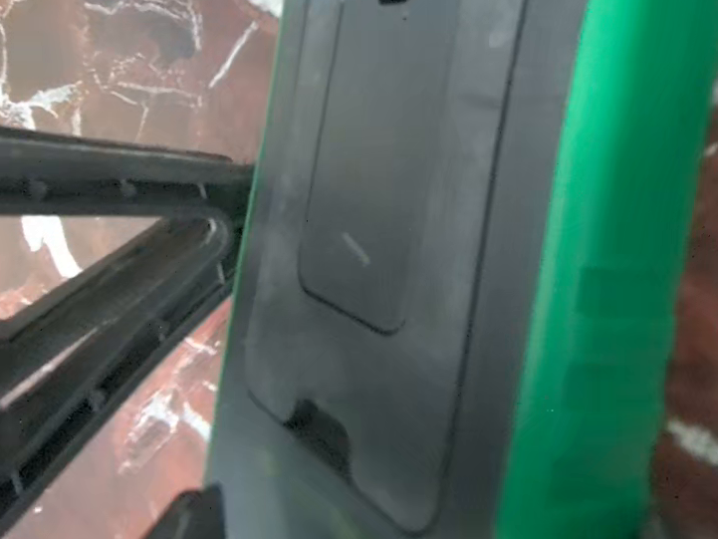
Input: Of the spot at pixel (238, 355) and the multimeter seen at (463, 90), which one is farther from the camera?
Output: the spot at pixel (238, 355)
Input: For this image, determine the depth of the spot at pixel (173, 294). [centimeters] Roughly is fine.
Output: 13 centimeters
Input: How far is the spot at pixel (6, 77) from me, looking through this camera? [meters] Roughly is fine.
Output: 0.24 meters
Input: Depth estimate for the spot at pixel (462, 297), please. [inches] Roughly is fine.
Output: 3 inches
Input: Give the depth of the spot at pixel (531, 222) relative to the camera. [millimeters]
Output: 74 millimeters
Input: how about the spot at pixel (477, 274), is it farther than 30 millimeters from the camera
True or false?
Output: true
